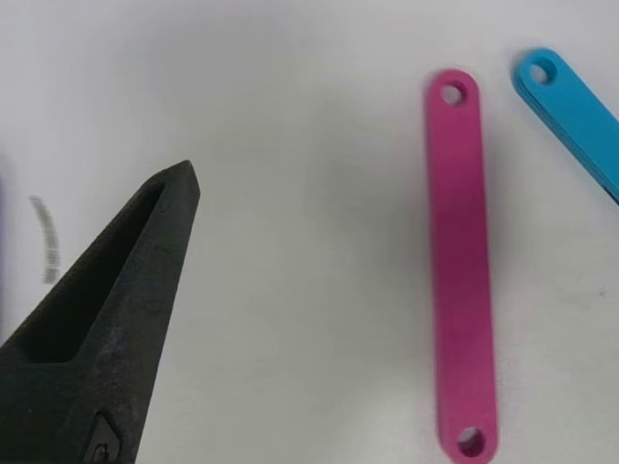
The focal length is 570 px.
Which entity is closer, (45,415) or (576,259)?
(45,415)

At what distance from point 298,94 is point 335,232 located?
49mm

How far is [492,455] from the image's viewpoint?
0.177 meters

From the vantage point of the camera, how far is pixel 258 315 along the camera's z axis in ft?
0.611

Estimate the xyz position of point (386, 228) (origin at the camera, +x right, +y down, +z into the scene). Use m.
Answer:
(0.027, -0.001, 0.190)

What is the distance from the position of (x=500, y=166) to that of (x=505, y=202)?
1.3 cm

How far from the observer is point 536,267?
190 millimetres

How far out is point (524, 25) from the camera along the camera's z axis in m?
0.198

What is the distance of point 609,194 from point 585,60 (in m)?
0.051

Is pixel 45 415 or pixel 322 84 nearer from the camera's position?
pixel 45 415

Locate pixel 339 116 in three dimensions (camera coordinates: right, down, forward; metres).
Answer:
(0.011, -0.040, 0.193)

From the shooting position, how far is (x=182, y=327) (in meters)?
0.185

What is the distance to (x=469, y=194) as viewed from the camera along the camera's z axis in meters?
0.185

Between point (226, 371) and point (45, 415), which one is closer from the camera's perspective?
point (45, 415)

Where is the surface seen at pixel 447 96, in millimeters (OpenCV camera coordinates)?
(49, -48, 193)

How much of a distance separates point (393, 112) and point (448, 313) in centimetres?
7.1

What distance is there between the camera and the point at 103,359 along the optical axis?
81 millimetres

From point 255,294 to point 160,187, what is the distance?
8.0 cm

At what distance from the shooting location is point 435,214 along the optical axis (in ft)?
0.605

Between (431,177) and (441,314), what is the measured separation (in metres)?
0.046

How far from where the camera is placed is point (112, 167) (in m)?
0.189
